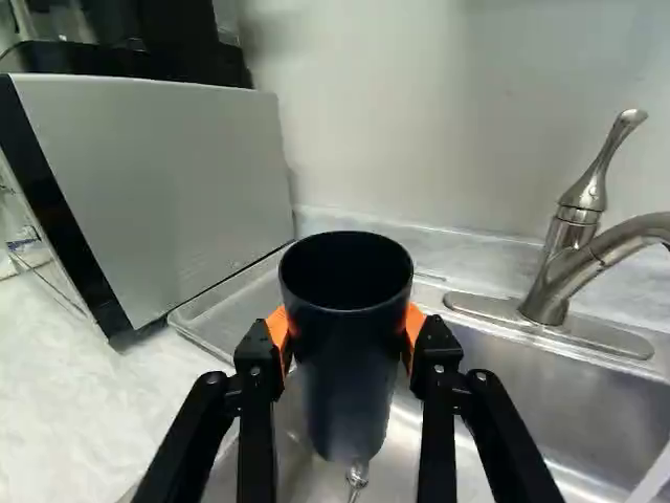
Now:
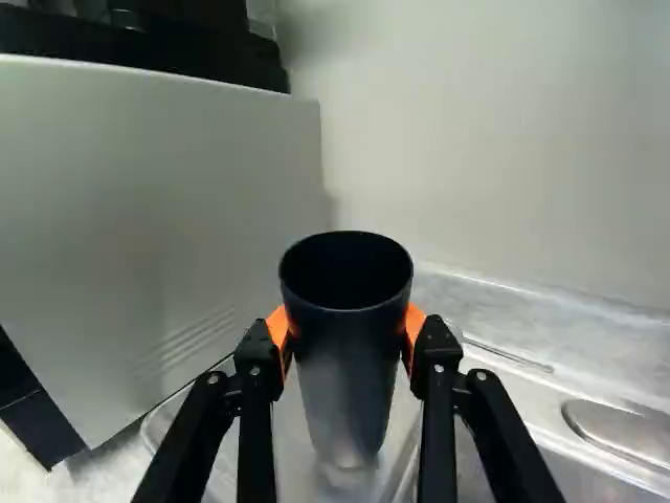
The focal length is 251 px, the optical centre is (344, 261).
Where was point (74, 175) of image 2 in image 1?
[122, 148]
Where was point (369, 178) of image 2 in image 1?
[319, 152]
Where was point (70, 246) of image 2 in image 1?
[121, 193]
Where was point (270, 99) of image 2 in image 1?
[239, 95]
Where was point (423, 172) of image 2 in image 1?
[357, 146]
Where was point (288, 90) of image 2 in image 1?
[252, 86]
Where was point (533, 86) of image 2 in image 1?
[419, 83]
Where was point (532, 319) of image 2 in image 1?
[432, 246]
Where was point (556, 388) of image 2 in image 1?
[444, 288]
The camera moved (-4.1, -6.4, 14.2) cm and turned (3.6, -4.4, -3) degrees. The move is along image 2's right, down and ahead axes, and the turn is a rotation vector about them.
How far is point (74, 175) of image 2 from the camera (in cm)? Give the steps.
In image 1: (122, 148)
Lens distortion: too large to triangulate
Depth by eye ≈ 16.6 cm
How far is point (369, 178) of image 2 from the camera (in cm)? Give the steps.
In image 1: (319, 152)
Lens distortion: small
Corrected for the turn = (319, 152) rotated by (-3.6, 4.4, 3) degrees = (344, 170)
Shift in x = 344 - 369 = -25 px
Pixels from centre = 344 - 344 = 0 px
Depth = (focal length × move right - pixels from centre × move ahead) / shift = (251 × (-4.1) - 0 × 14.2) / (-25) = (-1029.1 - 0) / (-25) = -1029.1 / (-25) = 41.2 cm
